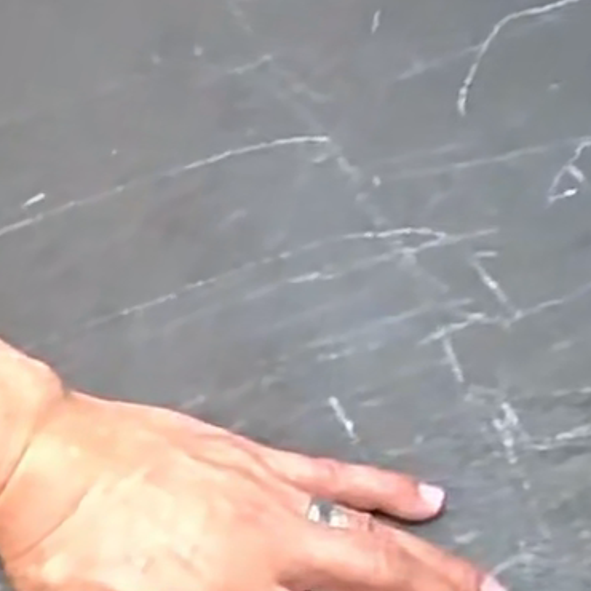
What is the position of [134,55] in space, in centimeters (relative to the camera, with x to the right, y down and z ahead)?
(-8.2, -12.4, 50.3)

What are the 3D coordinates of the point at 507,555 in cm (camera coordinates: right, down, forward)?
(7.3, 9.2, 37.4)

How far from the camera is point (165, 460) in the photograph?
33.5cm

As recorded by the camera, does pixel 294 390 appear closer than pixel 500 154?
Yes

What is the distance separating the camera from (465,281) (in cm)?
44.0

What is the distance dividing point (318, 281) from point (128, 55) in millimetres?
165

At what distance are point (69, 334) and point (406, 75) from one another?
0.22 meters

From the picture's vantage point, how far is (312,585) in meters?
0.33

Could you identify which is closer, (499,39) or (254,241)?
(254,241)

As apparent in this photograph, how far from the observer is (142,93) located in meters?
0.49

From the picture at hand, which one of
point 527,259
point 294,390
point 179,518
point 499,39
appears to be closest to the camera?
point 179,518

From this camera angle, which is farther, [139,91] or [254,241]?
[139,91]

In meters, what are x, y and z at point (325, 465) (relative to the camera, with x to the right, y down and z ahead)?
(0.010, 0.062, 0.370)

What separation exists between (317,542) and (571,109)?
10.48 inches

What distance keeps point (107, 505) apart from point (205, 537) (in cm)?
3.4

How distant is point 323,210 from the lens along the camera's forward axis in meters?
0.46

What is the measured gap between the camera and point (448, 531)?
376 mm

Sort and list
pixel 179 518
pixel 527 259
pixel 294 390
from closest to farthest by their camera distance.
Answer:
1. pixel 179 518
2. pixel 294 390
3. pixel 527 259

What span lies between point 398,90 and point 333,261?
0.362ft

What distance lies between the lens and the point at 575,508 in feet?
1.27

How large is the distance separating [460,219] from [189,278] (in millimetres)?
123

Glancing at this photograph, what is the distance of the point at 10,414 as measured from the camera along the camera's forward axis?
1.053 ft

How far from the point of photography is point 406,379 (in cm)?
41.1
